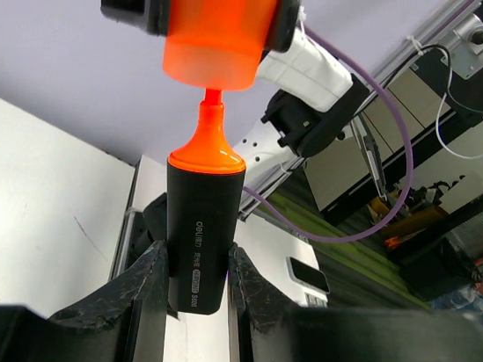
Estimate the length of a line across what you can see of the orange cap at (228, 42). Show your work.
Real size ≈ 2.6 cm
Edges: (168, 34), (263, 47)
Size in pixels = √((263 - 168)² + (47 - 34)²) = 96 px
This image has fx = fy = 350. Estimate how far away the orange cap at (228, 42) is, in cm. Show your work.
Depth = focal length × real size / size in pixels = 350 × 2.6 / 96 = 9.5 cm
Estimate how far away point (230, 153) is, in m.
0.121
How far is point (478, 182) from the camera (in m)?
3.624
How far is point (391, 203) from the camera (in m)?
4.329
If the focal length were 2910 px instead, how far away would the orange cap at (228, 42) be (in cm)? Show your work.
Depth = focal length × real size / size in pixels = 2910 × 2.6 / 96 = 78.8 cm
